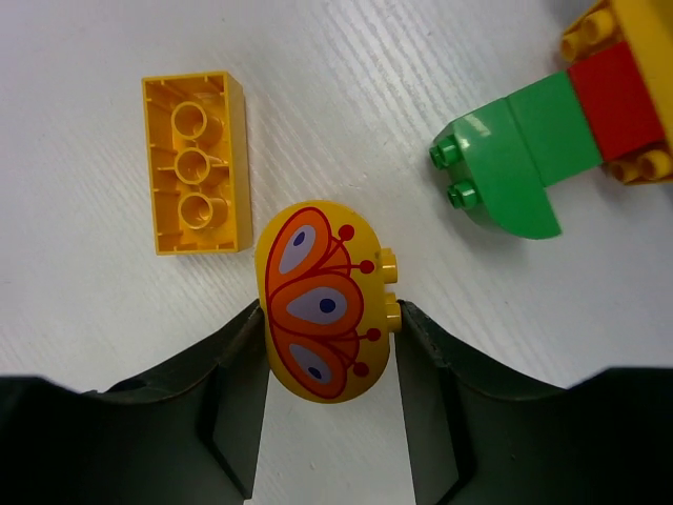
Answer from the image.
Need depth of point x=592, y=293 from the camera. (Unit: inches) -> 6.3 inches.
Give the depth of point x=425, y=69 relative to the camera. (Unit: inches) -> 6.2 inches.
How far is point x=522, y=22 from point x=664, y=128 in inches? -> 2.5 inches.
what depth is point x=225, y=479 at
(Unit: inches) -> 3.4 inches.
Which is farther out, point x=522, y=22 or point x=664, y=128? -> Point x=522, y=22.
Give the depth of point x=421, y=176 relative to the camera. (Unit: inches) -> 6.3 inches.
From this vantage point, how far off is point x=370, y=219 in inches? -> 6.5 inches.
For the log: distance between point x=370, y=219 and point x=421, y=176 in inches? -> 1.0 inches.
